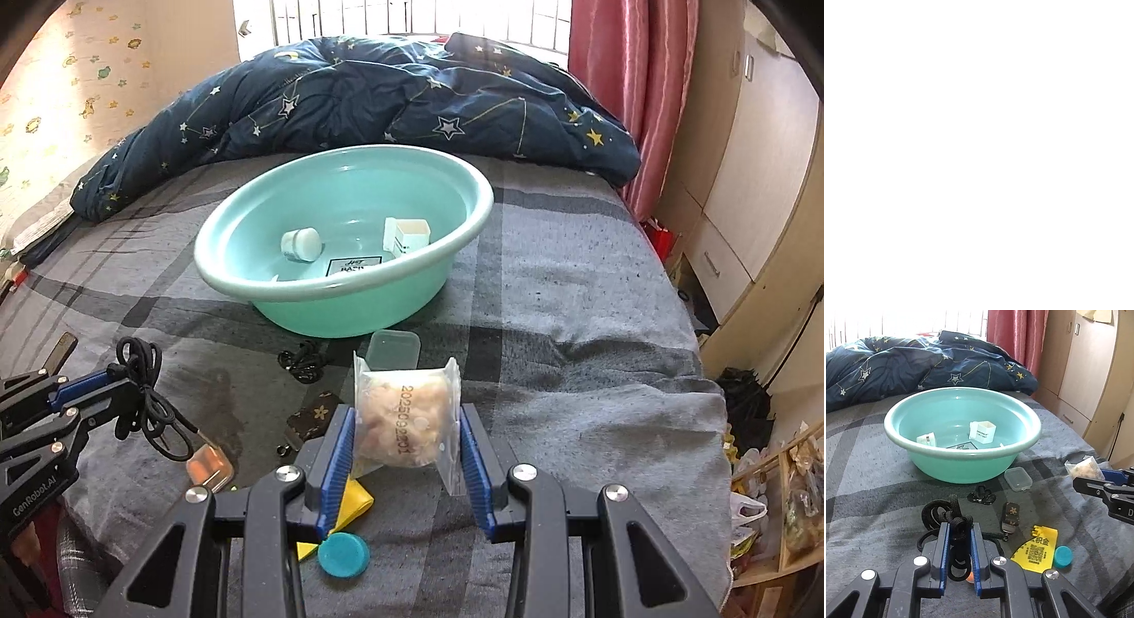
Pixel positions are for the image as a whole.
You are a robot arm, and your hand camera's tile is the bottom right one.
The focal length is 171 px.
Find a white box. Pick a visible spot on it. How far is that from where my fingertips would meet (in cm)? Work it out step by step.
Where the fingertips would meet: at (958, 528), depth ≈ 13.1 cm
White box: at (983, 431), depth ≈ 34.6 cm
Forward = object depth - fingertip depth = 34.6 - 13.1 = 21.5 cm
Right of the fingertips ≈ 5.5 cm
Down from the fingertips ≈ -14.7 cm
Distance = √(forward² + right² + down²) = √(21.5² + 5.5² + (-14.7)²) = 26.6 cm
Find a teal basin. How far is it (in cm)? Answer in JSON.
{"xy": [895, 414], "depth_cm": 27.5}
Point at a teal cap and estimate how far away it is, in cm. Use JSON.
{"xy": [1063, 557], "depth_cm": 18.2}
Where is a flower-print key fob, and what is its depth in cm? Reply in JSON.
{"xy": [1010, 517], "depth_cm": 22.6}
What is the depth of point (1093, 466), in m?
0.159
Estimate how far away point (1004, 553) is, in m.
0.203
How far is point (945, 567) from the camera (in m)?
0.080
